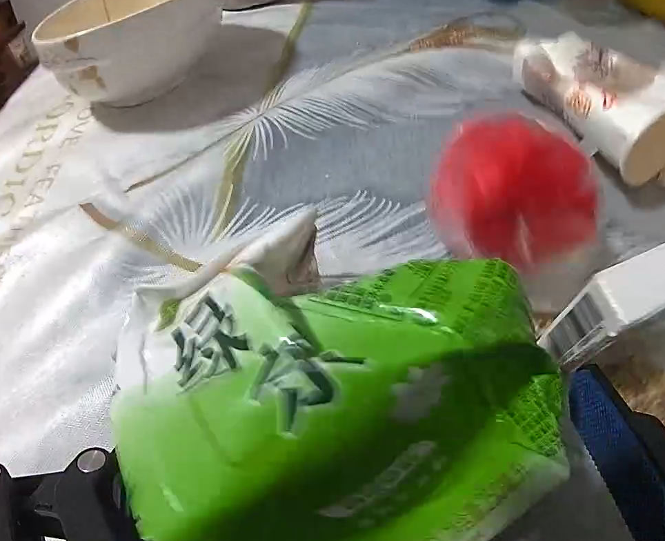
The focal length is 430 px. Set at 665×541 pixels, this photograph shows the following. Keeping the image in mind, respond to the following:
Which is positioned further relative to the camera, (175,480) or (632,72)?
(632,72)

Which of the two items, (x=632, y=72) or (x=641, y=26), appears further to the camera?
(x=641, y=26)

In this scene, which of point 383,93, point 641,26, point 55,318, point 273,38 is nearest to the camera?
point 55,318

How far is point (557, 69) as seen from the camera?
0.163 meters

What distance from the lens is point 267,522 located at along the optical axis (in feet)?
0.215

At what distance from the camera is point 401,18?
0.253 meters

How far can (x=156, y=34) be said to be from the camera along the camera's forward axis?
6.54 inches

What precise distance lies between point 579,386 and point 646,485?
38 mm

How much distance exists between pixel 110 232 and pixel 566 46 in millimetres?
229

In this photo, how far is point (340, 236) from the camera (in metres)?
0.151

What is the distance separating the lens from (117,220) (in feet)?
0.533

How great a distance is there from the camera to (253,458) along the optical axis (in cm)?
6.6

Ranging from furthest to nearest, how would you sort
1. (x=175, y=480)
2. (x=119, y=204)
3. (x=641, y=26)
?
(x=641, y=26)
(x=119, y=204)
(x=175, y=480)

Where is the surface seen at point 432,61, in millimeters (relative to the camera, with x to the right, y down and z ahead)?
(51, -113, 204)

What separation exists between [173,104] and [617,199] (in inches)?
8.82

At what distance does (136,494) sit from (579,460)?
0.116 meters

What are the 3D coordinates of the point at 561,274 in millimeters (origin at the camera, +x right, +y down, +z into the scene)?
(81, 2, 136)

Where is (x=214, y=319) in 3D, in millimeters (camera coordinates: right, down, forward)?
(-25, 10, 87)

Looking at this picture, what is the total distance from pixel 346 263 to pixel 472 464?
0.084 m

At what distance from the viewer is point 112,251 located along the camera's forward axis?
15.4cm

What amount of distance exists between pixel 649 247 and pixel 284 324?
15.2cm

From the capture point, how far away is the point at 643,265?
87 millimetres

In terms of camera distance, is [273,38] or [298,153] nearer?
[298,153]
